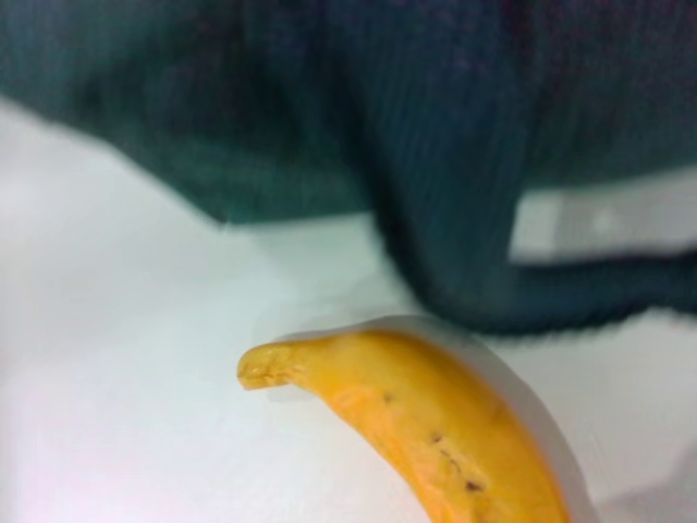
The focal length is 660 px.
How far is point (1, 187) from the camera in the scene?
21.8 centimetres

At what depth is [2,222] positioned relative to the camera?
216mm

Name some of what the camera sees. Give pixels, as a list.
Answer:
- handle strap (545, 294)
